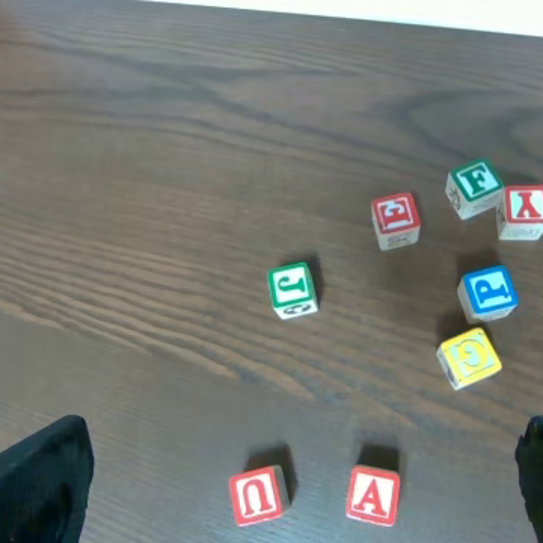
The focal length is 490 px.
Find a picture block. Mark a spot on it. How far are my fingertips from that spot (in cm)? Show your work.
Where the fingertips would meet: at (296, 445), depth ≈ 9.5 cm
Picture block: at (395, 219), depth ≈ 36.0 cm
Forward = object depth − fingertip depth = 36.0 − 9.5 = 26.5 cm
Right of the fingertips ≈ 7.1 cm
Down from the fingertips ≈ -7.2 cm
Distance = √(forward² + right² + down²) = √(26.5² + 7.1² + (-7.2)²) = 28.4 cm
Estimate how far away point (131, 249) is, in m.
0.42
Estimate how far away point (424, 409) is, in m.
0.34
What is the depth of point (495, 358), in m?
0.32
